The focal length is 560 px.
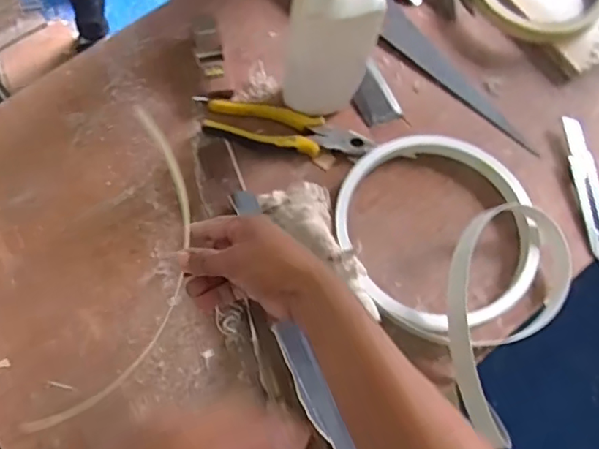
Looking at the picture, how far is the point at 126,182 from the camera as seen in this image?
0.67 m

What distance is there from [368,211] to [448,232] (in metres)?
0.10

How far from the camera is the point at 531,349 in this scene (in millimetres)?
1429

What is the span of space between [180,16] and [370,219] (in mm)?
381

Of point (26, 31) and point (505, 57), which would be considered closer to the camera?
point (505, 57)

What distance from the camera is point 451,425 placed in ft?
1.24

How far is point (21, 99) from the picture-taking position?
2.209ft

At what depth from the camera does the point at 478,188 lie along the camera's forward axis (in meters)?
0.71

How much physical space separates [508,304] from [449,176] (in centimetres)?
16.8

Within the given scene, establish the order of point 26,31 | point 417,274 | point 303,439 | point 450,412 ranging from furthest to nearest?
1. point 26,31
2. point 417,274
3. point 303,439
4. point 450,412

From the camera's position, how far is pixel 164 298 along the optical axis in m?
0.62

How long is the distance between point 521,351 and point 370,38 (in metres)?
1.05

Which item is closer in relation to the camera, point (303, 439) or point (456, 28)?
point (303, 439)

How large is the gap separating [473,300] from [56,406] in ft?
1.55

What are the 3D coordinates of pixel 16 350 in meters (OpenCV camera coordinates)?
(-0.313, 0.140, 0.586)

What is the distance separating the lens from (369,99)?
72.8 cm

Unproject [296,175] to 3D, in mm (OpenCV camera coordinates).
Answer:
(-5, -59, 692)

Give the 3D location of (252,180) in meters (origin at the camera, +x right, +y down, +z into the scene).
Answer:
(-0.058, -0.053, 0.678)

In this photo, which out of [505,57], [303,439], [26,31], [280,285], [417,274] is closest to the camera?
[280,285]

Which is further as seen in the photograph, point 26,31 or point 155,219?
point 26,31

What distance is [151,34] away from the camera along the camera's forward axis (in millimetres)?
744

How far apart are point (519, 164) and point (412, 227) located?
0.18m

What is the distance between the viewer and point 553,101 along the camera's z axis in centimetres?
76.3
